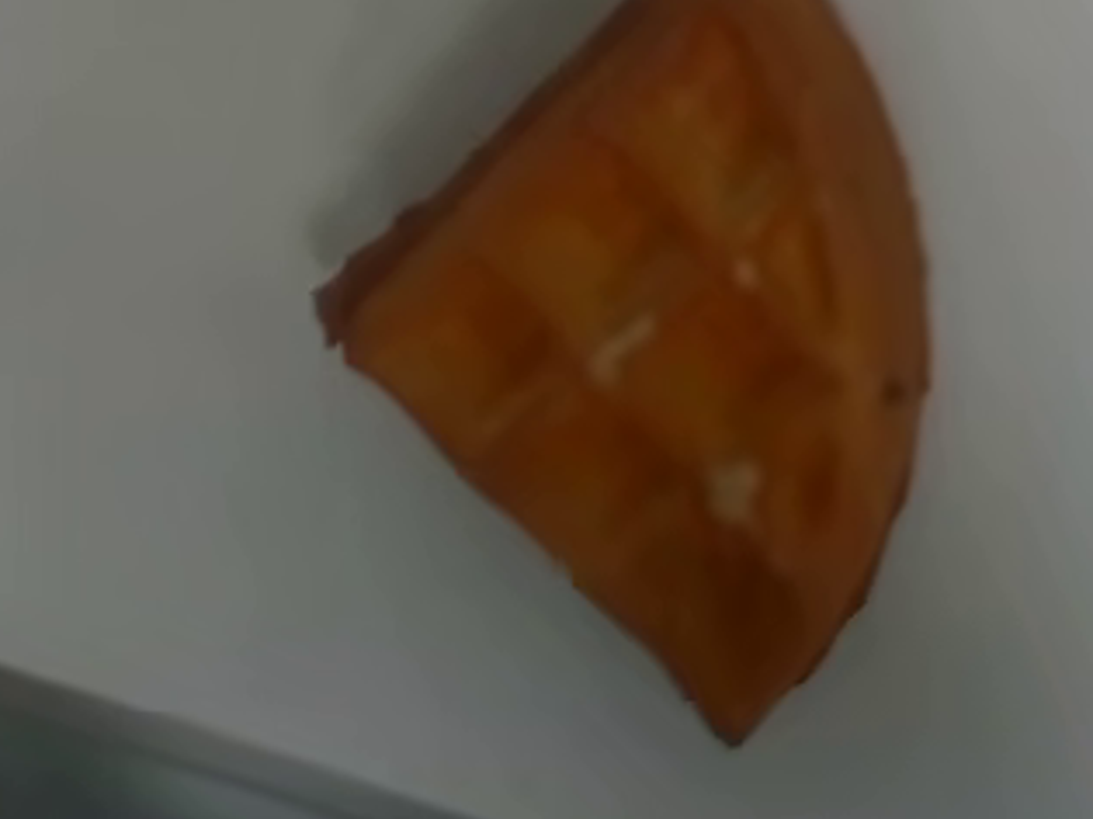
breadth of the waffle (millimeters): 69
